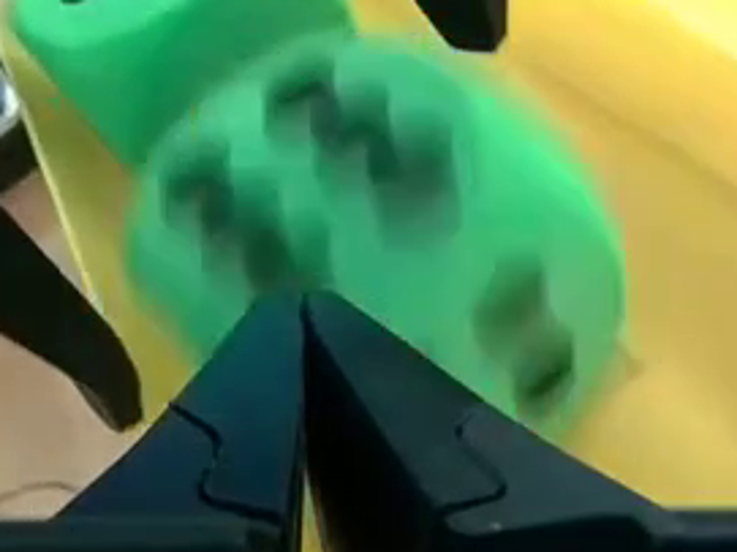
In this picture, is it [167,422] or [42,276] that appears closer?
[167,422]

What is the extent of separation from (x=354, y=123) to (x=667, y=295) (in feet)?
0.317

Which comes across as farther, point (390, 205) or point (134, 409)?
point (390, 205)

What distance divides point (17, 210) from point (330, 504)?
0.871 feet

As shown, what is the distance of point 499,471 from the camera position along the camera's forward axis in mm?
67

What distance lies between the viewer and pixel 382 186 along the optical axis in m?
0.170

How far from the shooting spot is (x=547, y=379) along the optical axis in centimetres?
19.1

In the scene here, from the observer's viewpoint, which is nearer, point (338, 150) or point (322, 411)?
point (322, 411)

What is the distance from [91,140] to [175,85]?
1.68 inches

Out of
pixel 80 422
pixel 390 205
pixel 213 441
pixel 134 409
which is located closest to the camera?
pixel 213 441

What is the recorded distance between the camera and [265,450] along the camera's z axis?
0.222 feet

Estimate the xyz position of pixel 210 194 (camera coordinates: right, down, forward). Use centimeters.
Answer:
(-3.2, -1.7, 17.7)

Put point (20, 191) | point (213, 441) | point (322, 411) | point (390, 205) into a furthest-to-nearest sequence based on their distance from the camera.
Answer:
point (20, 191) > point (390, 205) > point (322, 411) > point (213, 441)

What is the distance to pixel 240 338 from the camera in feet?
0.298

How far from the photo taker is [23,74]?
0.257m

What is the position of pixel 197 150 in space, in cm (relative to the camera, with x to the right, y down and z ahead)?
(-3.6, -2.6, 18.3)

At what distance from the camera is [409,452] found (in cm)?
6.9

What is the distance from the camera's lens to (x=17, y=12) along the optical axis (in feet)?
0.787

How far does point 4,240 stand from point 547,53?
21.5 cm

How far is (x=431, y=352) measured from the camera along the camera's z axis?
0.164m

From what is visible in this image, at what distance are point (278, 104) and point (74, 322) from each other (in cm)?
8.8

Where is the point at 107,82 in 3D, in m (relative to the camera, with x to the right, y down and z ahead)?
(-0.071, -0.053, 0.231)

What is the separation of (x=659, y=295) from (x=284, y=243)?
10.7 centimetres
